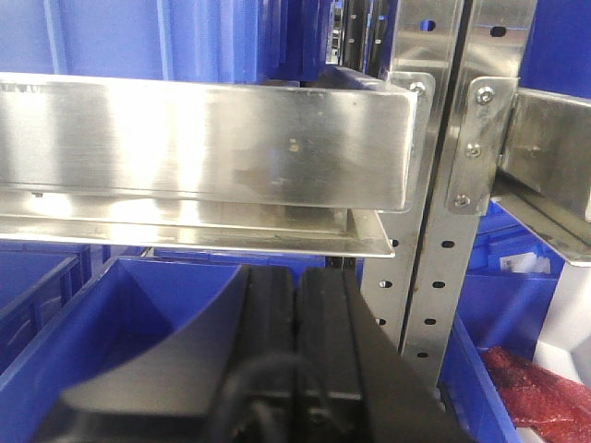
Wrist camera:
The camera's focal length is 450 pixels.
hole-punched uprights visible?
Yes
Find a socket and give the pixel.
No socket visible
